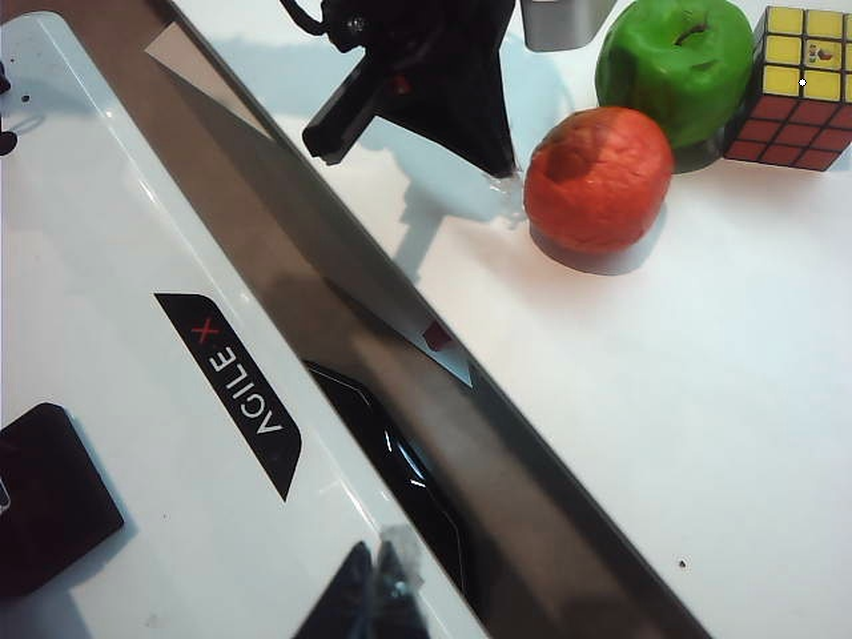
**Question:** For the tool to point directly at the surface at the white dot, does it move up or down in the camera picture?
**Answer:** up

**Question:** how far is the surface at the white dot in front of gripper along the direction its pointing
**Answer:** 259mm

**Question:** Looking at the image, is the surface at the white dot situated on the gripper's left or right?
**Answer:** right

